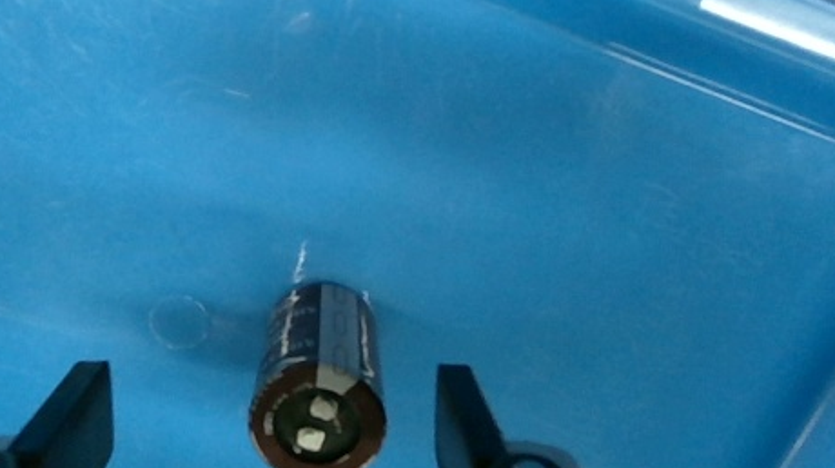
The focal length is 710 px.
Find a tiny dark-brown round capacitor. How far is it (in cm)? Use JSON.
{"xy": [320, 380], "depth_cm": 15.0}
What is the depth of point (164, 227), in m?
0.187
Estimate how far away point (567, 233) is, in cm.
18.4
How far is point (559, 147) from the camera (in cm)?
17.8
